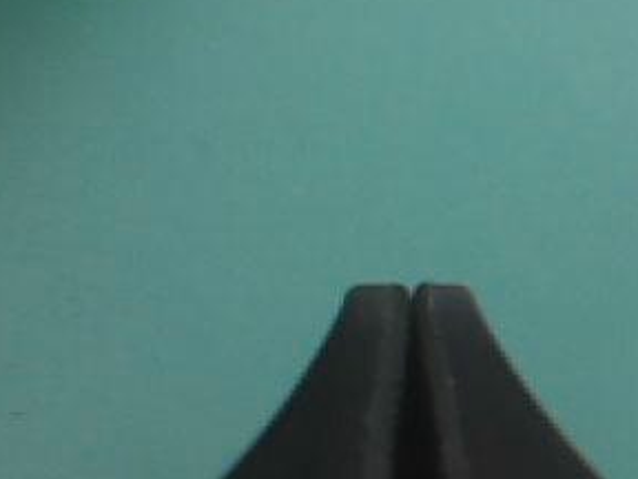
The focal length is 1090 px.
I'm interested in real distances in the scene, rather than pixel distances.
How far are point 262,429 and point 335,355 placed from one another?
1.363 feet

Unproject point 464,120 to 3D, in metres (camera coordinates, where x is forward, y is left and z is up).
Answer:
(0.619, -0.083, 0.067)

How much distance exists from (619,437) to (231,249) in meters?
0.212

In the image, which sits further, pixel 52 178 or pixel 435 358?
pixel 52 178

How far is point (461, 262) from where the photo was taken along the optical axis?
576mm

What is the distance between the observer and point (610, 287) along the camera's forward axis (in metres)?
0.592

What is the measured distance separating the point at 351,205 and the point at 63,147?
0.484 ft

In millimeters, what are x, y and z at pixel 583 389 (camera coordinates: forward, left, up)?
(559, -133, -74)

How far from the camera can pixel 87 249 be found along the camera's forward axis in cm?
52.8

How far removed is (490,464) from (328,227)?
0.482 meters

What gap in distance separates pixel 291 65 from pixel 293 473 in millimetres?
534

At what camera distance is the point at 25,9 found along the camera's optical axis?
1.903 ft

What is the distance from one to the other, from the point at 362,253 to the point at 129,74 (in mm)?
155

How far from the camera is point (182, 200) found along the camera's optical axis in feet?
1.810

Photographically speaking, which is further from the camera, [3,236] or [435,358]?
[3,236]

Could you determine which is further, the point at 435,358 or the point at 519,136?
the point at 519,136

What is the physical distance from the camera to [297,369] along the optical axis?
1.731ft

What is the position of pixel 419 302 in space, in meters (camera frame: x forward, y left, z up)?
(0.115, -0.010, -0.006)

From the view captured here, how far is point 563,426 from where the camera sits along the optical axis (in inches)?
21.53

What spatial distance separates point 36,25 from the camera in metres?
0.578

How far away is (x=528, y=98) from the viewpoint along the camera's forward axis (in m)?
0.638
